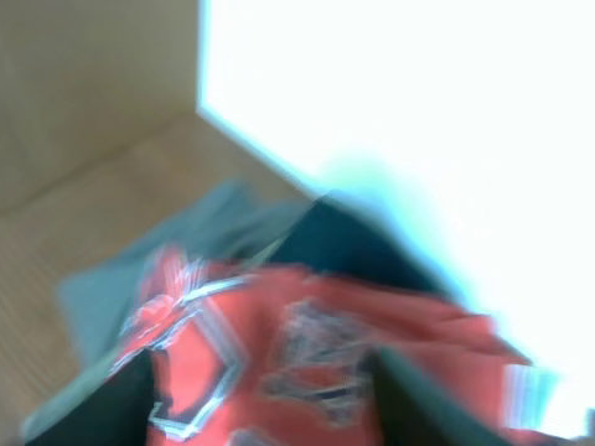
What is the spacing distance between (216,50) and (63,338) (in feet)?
1.16

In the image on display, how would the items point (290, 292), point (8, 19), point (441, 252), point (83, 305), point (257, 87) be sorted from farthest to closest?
point (257, 87)
point (441, 252)
point (83, 305)
point (8, 19)
point (290, 292)

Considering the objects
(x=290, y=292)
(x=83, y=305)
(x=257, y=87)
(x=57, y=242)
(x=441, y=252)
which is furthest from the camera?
(x=257, y=87)

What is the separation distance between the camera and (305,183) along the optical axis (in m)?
0.48

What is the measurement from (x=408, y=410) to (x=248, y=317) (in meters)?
0.17

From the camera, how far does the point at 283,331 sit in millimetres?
233

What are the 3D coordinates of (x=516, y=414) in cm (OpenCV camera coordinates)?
(11.3, 10.0, 21.7)

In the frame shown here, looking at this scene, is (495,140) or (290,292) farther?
(495,140)

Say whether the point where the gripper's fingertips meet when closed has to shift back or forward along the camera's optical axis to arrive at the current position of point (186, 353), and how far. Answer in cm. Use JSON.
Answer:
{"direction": "forward", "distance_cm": 11.7}

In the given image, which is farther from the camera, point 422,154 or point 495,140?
point 422,154

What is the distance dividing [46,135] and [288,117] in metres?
0.25

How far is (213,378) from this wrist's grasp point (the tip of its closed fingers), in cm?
13.4

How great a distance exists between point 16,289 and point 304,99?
1.084 ft

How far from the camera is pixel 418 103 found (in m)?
0.35

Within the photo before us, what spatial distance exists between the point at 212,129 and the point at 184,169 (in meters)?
0.08

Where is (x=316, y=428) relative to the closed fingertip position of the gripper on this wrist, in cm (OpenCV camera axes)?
(1.8, 7.5, 11.9)

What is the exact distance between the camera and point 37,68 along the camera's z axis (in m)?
0.31

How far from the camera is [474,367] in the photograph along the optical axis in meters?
0.23

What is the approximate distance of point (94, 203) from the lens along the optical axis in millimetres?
399

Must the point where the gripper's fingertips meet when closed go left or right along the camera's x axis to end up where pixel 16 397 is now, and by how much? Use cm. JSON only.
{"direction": "left", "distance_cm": 20.6}

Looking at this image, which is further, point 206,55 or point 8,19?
point 206,55

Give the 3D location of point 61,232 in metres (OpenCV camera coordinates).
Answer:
(-0.230, 0.009, 0.373)

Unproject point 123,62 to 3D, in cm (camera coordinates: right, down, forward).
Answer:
(-17.0, -15.7, 38.0)

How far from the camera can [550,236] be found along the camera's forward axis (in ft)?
1.09

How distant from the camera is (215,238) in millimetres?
389

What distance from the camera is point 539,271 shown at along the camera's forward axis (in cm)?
35.4

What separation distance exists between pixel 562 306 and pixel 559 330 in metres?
0.03
